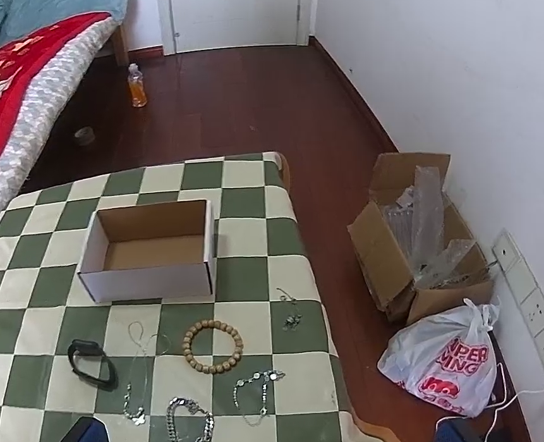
Q1. From the camera, how far is the green-and-cream checkered table near (273, 233)?
[a] 119.3 centimeters
[b] 61.6 centimeters
A1. [b]

Q2. So which is further, the open carton near (425, 239) or the white plastic bag near (448, 363)?
[a] the white plastic bag
[b] the open carton
A2. [b]

Q3. Compared with the spot at pixel (272, 67), is the spot at pixel (425, 169) closer to the camera?
[a] No
[b] Yes
A3. [b]

Q4. what depth is the spot at pixel (69, 227) at
[a] 130.5 centimeters
[b] 62.5 centimeters
[c] 29.9 centimeters
A4. [b]

Q5. Which has more distance from the camera: the spot at pixel (497, 184) or the spot at pixel (187, 436)?
[a] the spot at pixel (497, 184)
[b] the spot at pixel (187, 436)
A5. [a]

Q6. please estimate depth for the spot at pixel (247, 251)
[a] 22.8 centimeters
[b] 93.9 centimeters
[c] 58.6 centimeters
[d] 36.6 centimeters
A6. [c]

Q7. Could you tell me how far apart the white plastic bag near (448, 363) and the spot at pixel (457, 117) really are?
[a] 162.7 centimeters
[b] 105.9 centimeters
[c] 68.9 centimeters
[d] 249.9 centimeters
A7. [c]

Q8. What distance is the spot at pixel (457, 117) from the camera at?
[a] 47.0 centimeters
[b] 21.7 centimeters
[c] 10.0 centimeters
[d] 101.9 centimeters
A8. [d]

